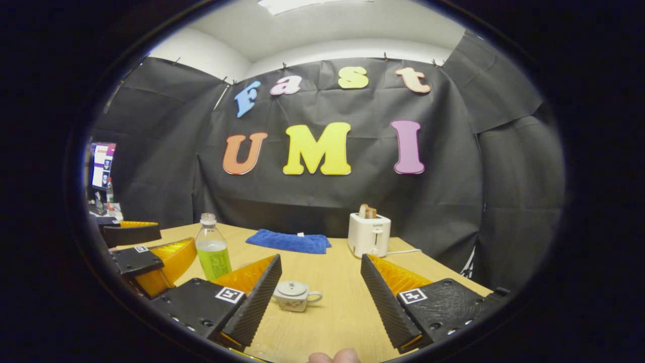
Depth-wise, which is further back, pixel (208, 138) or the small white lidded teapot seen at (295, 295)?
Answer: It would be pixel (208, 138).
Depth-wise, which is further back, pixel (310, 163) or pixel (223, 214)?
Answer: It would be pixel (223, 214).
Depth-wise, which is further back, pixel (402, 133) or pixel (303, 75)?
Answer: It would be pixel (303, 75).
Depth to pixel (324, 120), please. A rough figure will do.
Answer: I'd say 82cm.
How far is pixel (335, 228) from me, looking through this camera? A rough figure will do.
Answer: Around 81cm.
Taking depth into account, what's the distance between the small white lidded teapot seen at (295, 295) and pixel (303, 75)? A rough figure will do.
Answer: roughly 139cm
